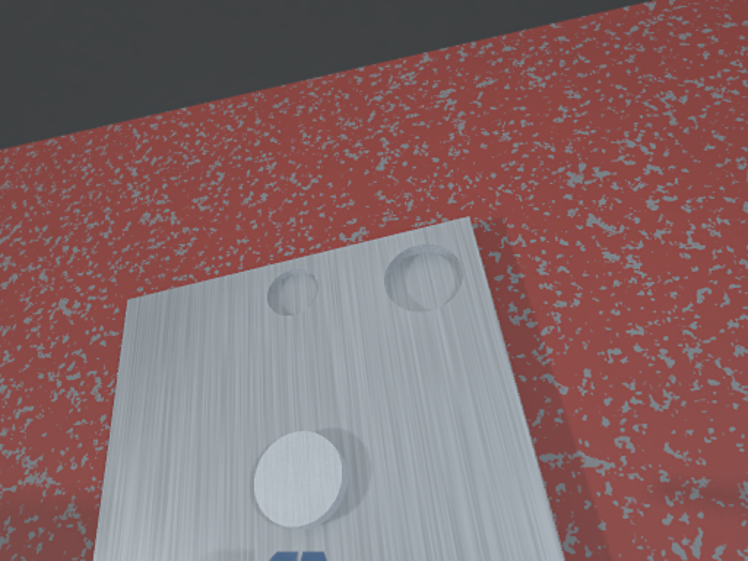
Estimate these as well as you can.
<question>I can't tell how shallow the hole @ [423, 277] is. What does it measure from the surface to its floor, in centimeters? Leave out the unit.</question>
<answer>0.6</answer>
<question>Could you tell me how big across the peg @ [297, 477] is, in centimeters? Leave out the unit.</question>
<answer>3.2</answer>
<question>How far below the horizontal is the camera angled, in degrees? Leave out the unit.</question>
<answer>56</answer>
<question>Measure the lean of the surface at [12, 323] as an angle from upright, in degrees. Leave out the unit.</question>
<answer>90</answer>
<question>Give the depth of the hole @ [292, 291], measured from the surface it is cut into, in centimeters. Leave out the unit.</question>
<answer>0.4</answer>
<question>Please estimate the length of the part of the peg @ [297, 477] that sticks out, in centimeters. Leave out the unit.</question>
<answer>0.7</answer>
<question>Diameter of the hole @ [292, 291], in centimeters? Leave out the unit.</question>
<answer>2.3</answer>
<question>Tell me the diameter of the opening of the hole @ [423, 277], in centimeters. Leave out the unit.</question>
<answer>3.2</answer>
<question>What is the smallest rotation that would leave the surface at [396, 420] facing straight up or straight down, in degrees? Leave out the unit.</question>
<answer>0</answer>
